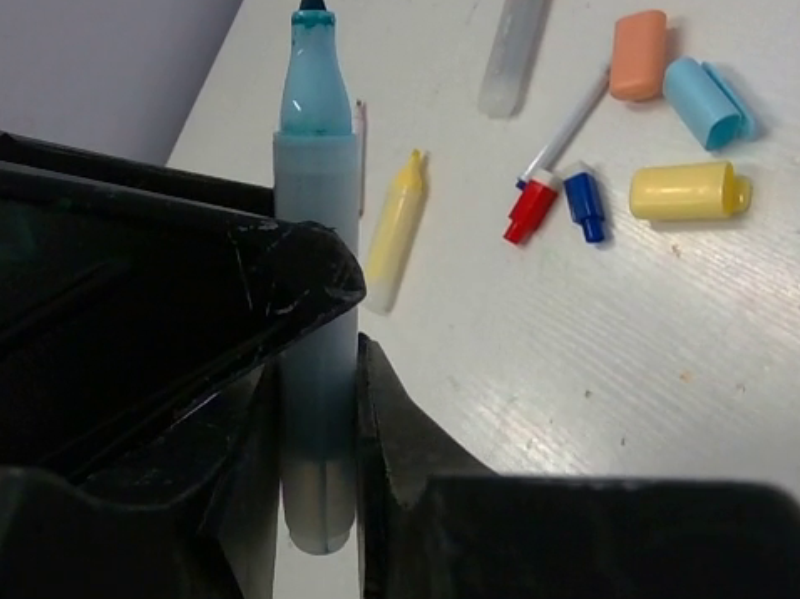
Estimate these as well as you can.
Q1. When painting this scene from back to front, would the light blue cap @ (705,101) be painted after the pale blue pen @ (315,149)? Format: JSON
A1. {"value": "no"}

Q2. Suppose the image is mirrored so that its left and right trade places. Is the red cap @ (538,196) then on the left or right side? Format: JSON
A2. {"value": "left"}

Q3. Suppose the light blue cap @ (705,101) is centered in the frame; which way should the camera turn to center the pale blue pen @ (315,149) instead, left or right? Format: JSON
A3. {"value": "left"}

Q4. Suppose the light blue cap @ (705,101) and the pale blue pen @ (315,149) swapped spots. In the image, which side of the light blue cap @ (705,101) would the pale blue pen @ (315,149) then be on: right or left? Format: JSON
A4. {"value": "right"}

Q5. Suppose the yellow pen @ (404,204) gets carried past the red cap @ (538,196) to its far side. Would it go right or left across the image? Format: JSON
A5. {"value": "right"}

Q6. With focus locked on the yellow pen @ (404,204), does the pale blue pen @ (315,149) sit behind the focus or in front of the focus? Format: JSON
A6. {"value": "in front of the focus"}

